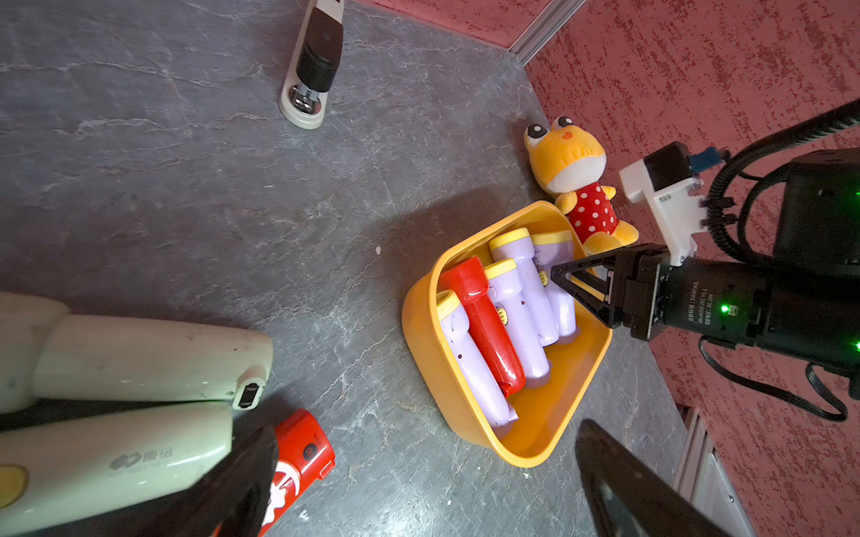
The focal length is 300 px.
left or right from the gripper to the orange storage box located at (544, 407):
right
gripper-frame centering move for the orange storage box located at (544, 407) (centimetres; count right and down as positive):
(10.7, 14.1)
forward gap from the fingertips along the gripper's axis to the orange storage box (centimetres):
12.7
